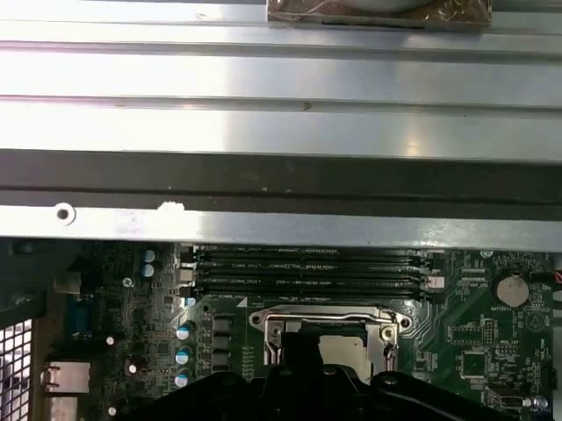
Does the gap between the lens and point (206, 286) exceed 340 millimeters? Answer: No.
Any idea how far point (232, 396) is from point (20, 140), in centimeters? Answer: That's roughly 25 centimeters.
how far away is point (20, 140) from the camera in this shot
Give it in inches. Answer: Estimated at 10 inches.
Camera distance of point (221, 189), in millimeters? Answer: Point (221, 189) sits about 72 millimeters away.
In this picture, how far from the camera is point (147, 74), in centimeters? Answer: Maybe 25 centimeters.
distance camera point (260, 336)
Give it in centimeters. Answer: It's roughly 22 centimeters from the lens.
